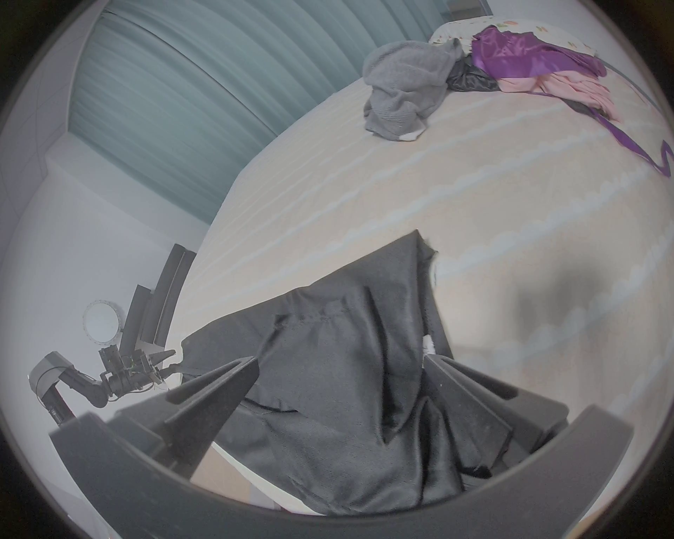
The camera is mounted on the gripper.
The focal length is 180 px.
Prompt: What distance is point [405, 296] from the camera at? [millimetres]
Response: about 136 mm

Prompt: Of point [411, 275] and point [198, 178], which one is farther from the camera?
Response: point [198, 178]

Prompt: distance from camera to point [378, 235]? [millimetres]
Response: about 187 mm

Prompt: Estimate depth: point [334, 158]. [millimetres]
Response: about 328 mm

Prompt: Distance of point [411, 372] from the lens? [millimetres]
Response: about 110 mm

Prompt: Kindly provide the distance between point [198, 178] and point [334, 158]. [millimetres]
Response: about 2048 mm

Prompt: Where along the depth axis is point [484, 264], counting from the camera? [millimetres]
Response: about 116 mm

